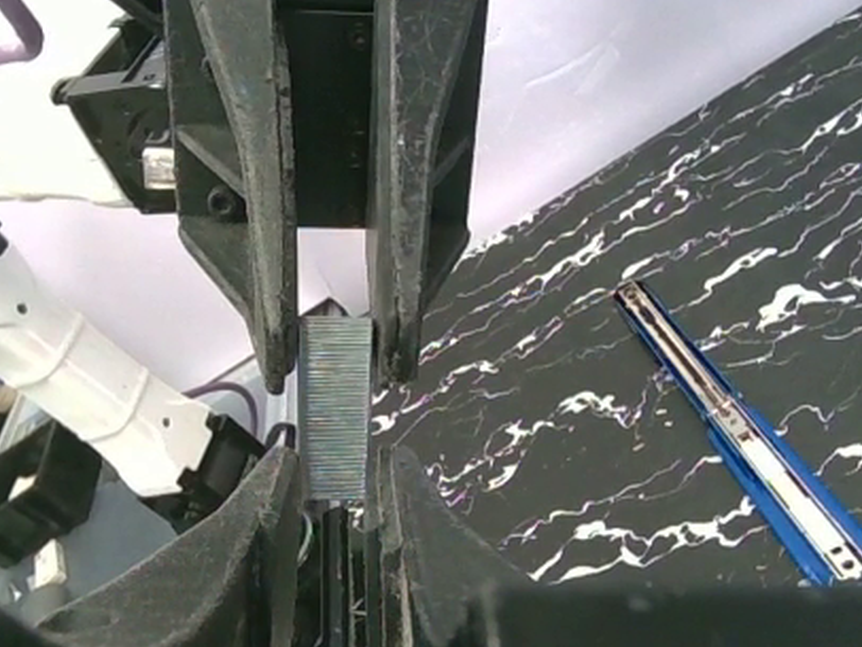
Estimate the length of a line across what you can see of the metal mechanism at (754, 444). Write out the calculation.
Physical span ≈ 3.3 cm
Opposite edges: (729, 467), (772, 428)
Span in pixels = √((772 - 729)² + (467 - 428)²) = 58 px
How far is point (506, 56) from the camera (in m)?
0.73
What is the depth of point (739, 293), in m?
0.56
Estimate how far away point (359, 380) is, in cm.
14.3
